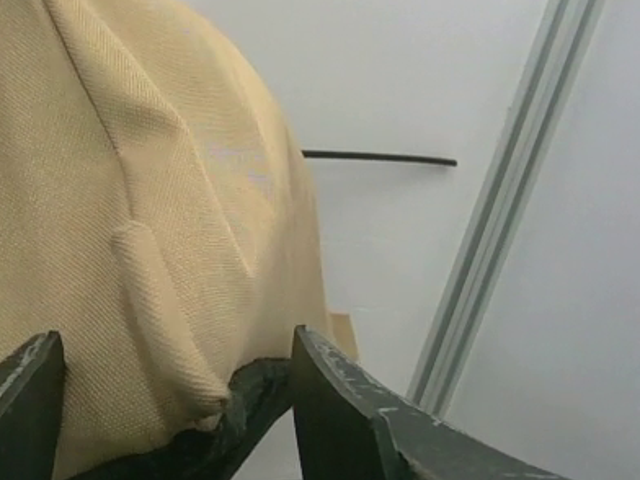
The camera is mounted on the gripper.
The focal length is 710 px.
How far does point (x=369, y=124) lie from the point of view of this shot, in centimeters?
around 58.7 centimeters

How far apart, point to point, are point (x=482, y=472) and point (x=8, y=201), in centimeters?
around 12.3 centimeters

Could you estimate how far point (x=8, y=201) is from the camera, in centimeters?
around 15.7 centimeters

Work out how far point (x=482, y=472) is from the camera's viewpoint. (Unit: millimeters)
around 82 millimeters

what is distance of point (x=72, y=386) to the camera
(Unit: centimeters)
around 14.9 centimeters

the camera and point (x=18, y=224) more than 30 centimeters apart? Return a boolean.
false

